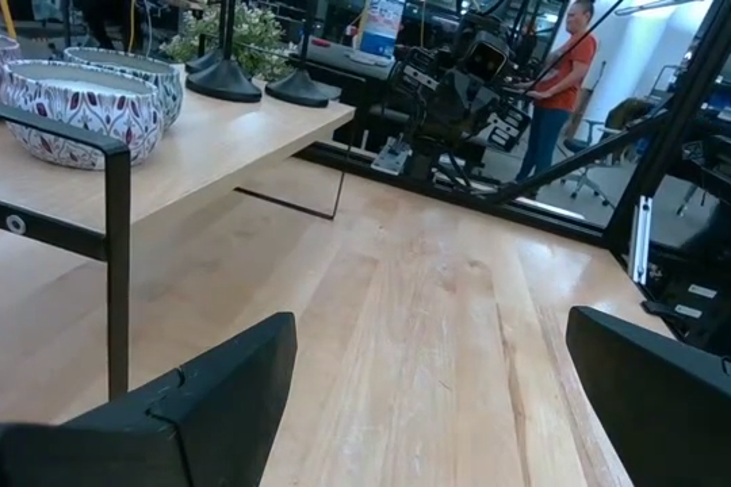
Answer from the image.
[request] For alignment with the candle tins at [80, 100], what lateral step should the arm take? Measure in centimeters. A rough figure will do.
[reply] left by 14cm
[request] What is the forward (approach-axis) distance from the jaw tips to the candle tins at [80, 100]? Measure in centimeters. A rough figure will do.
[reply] 9cm
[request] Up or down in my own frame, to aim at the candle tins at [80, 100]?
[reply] up
